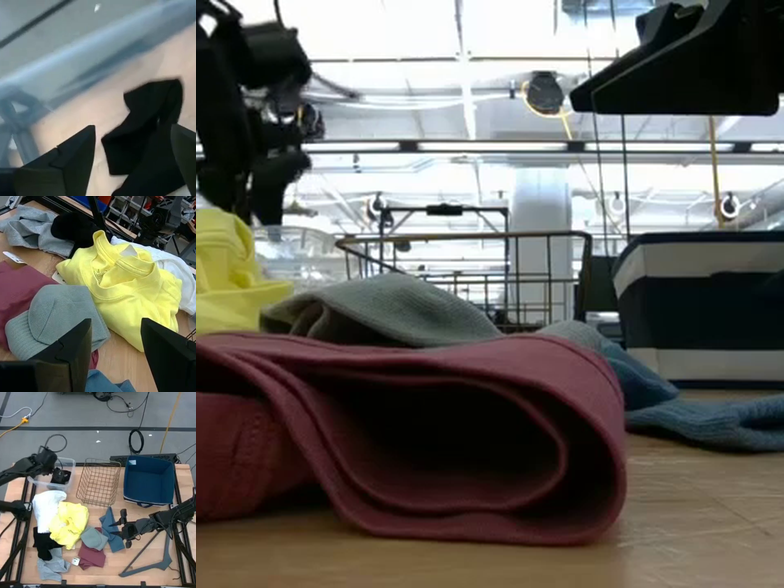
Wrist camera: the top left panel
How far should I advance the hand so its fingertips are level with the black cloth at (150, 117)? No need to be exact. About 6 in.
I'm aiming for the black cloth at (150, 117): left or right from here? Right.
